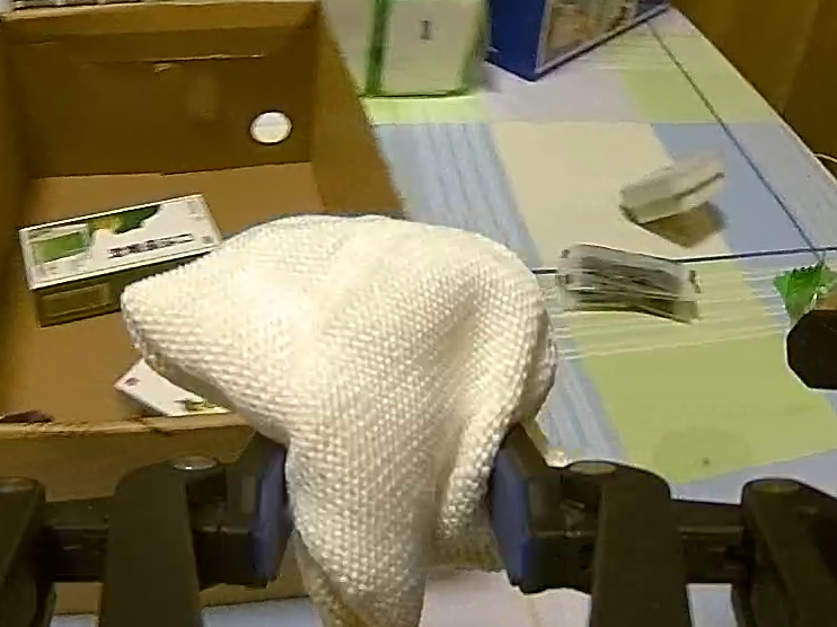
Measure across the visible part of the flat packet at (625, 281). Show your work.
Real size ≈ 9.2 cm
Edge pixels: (555, 273), (696, 290)
Apparent size = √((696 - 555)² + (290 - 273)²) = 142 px
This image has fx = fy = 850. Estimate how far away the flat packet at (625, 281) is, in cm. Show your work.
Depth = focal length · real size / apparent size = 850 · 9.2 / 142 = 55.1 cm
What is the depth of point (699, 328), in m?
0.509
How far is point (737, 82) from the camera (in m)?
0.787
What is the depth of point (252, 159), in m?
0.589
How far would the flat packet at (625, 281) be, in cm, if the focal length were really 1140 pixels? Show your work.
Depth = focal length · real size / apparent size = 1140 · 9.2 / 142 = 73.9 cm
